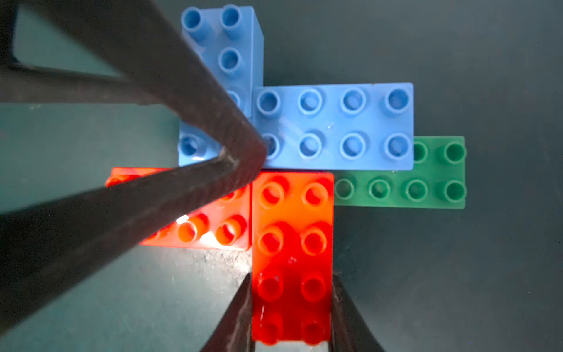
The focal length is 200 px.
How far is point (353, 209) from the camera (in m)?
0.119
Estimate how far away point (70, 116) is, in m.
0.141
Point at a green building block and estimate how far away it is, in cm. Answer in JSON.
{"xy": [431, 186], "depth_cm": 9.0}
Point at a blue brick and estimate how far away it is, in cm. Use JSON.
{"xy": [337, 126], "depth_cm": 7.7}
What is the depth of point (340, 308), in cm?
6.9
